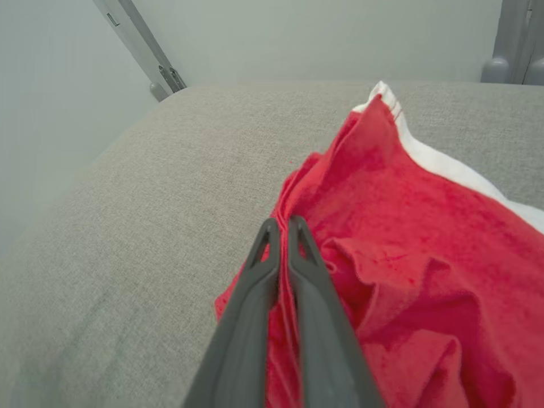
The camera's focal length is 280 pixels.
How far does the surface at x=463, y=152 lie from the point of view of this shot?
~0.206 m.
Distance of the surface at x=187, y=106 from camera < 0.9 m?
Yep.
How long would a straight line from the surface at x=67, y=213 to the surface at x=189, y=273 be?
~0.257 m.
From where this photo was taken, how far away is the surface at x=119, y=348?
~0.212 m.
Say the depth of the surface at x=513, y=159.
~0.190 m.
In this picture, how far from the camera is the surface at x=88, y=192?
~0.382 m.
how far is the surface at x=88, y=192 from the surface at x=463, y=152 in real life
~0.435 m.
